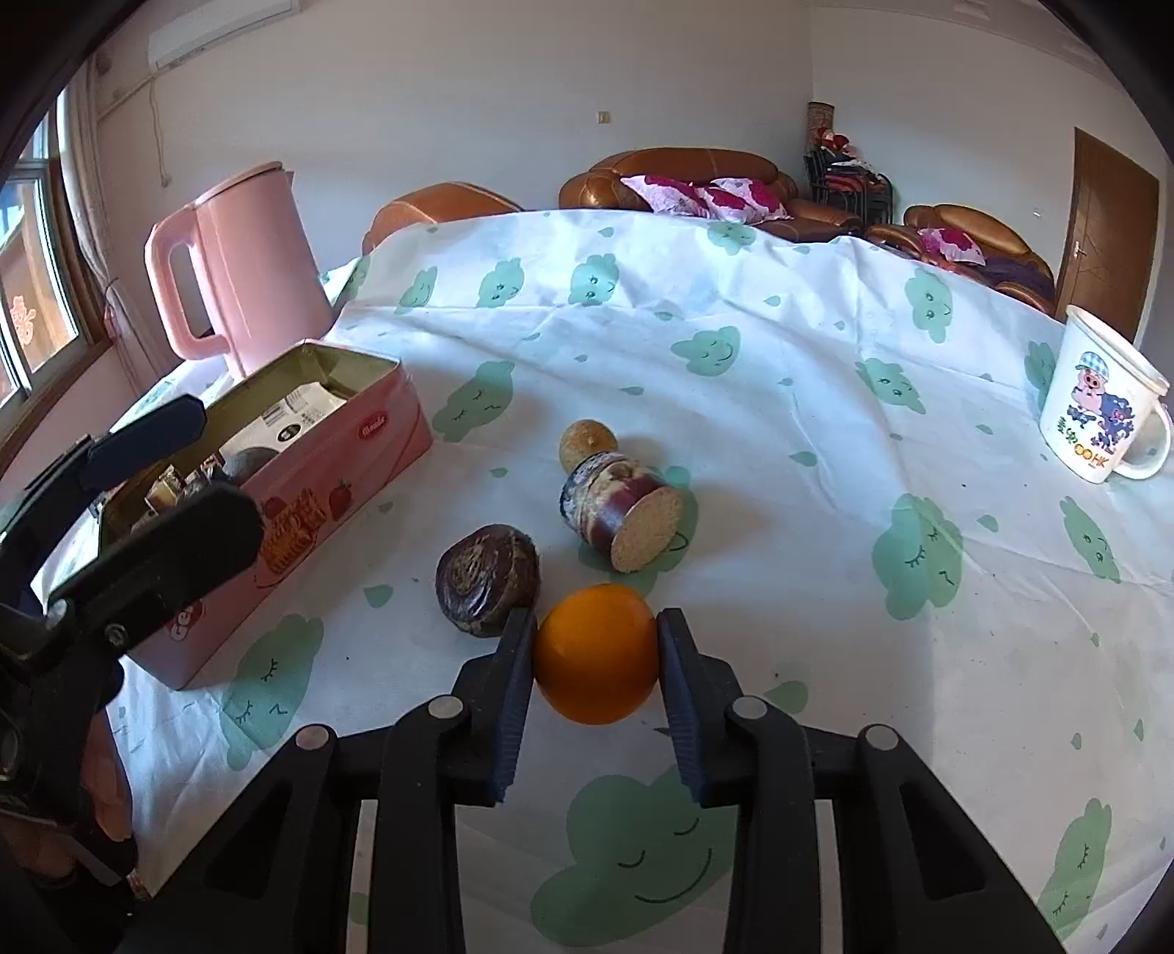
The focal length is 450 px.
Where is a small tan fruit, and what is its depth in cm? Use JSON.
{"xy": [584, 440], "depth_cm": 18.4}
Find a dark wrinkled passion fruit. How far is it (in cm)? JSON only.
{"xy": [487, 576], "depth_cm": 13.3}
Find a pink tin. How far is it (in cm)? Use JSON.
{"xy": [343, 458], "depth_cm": 18.4}
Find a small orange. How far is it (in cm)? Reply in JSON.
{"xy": [594, 660], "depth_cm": 10.4}
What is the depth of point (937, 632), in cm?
12.0
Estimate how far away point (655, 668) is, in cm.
10.8
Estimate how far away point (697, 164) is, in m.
2.288
